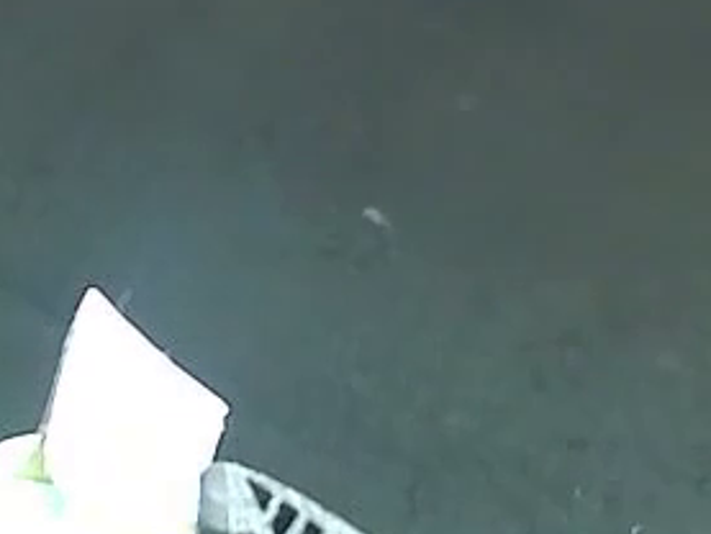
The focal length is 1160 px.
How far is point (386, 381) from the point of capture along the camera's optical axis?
41.1 cm

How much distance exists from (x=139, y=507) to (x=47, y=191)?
0.376 m

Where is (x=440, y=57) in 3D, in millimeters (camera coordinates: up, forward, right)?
(86, 491, 34)

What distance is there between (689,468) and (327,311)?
0.434ft

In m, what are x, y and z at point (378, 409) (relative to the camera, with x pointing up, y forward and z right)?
(-0.049, 0.405, 0.008)

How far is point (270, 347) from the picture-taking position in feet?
1.383

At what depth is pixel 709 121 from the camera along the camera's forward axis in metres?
0.462

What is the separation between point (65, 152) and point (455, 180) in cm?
16.2

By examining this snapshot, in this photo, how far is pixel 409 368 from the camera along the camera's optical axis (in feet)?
1.355

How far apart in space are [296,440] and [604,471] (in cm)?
10.1

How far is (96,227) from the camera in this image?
1.503 ft

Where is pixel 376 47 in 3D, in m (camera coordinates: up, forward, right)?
(0.092, 0.498, 0.008)

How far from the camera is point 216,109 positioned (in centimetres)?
48.6

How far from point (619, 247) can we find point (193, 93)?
185 millimetres

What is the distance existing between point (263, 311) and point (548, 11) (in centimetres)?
18.1

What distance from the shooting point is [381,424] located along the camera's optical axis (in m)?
0.402

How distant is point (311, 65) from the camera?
496mm

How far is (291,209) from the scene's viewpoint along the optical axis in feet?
1.494
